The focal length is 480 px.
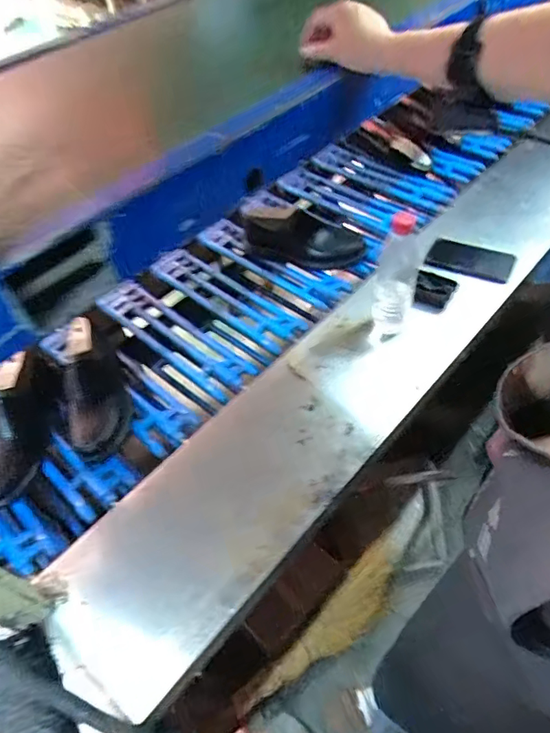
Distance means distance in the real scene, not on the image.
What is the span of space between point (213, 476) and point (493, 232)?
0.78 metres

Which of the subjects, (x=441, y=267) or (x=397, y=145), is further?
(x=397, y=145)

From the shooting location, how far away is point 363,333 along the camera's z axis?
856mm

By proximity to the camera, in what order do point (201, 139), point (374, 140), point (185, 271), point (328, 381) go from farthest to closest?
point (374, 140), point (185, 271), point (328, 381), point (201, 139)

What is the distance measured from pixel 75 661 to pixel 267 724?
0.70m

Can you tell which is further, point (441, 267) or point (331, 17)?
point (441, 267)

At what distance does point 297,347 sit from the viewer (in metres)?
0.85

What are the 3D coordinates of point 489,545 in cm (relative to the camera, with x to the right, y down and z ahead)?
(15.3, 12.7, 34.2)

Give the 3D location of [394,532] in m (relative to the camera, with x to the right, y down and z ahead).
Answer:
(0.302, 0.417, 1.211)

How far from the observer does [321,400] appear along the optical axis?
0.77m

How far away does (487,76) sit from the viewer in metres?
0.47

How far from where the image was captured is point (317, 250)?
98.9 centimetres

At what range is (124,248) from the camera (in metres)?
0.47

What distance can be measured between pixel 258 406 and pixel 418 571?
2.400ft

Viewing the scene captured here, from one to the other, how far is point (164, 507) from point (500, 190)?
3.260ft

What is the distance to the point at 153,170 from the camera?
0.45 m

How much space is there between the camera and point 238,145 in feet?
1.65

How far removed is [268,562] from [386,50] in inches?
25.56

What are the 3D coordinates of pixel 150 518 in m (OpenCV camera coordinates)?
(-0.171, 0.208, 0.661)

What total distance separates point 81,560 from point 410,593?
856 millimetres

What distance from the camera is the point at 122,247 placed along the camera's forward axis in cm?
46.5

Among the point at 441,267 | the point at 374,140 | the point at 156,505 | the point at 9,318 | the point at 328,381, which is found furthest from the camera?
the point at 374,140

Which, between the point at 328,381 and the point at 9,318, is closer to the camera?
the point at 9,318
